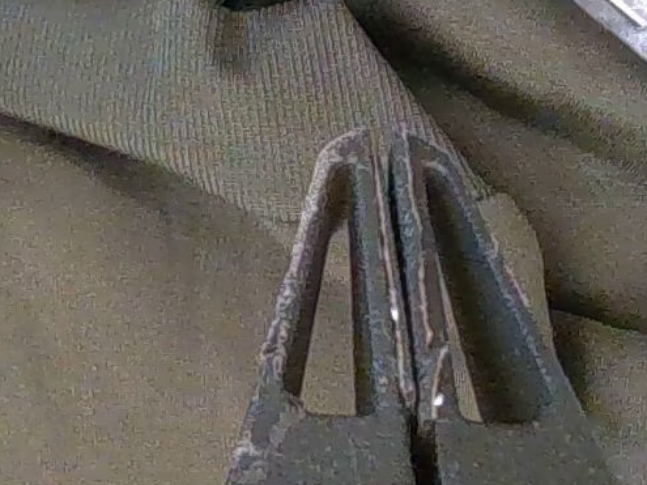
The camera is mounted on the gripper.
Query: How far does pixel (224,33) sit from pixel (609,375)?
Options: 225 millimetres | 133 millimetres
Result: 133 millimetres
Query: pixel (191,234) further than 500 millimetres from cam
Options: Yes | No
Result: No
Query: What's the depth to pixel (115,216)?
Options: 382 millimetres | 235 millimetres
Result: 235 millimetres
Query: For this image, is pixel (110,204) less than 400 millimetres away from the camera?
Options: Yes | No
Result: Yes
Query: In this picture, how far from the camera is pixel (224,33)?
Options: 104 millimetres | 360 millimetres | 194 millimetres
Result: 194 millimetres
